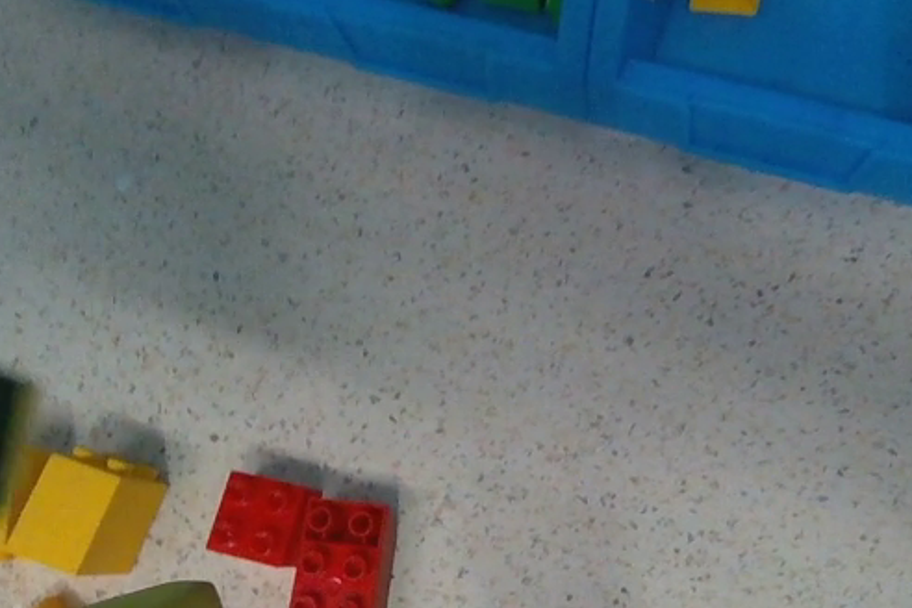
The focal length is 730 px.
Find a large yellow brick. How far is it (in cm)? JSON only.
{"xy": [84, 525], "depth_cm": 26.9}
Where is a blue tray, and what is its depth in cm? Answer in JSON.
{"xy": [907, 36], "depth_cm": 33.4}
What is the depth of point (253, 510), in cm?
27.8
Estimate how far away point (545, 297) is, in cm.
31.4
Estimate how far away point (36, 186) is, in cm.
34.8
